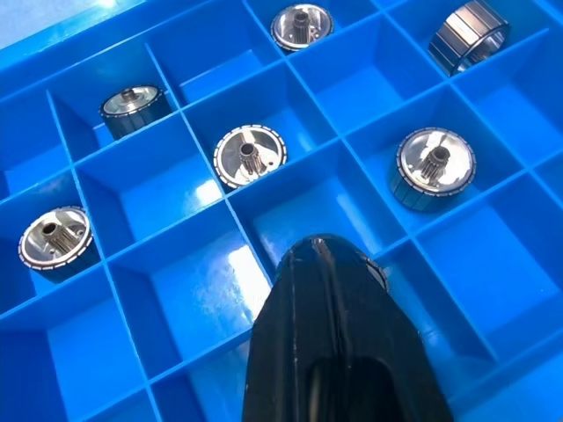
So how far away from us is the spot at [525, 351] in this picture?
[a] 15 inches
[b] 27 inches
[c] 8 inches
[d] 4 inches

d

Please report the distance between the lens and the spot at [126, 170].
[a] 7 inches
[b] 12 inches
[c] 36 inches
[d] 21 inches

a

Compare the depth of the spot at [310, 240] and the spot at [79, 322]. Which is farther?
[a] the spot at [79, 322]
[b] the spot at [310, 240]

a

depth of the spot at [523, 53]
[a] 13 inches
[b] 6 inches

b

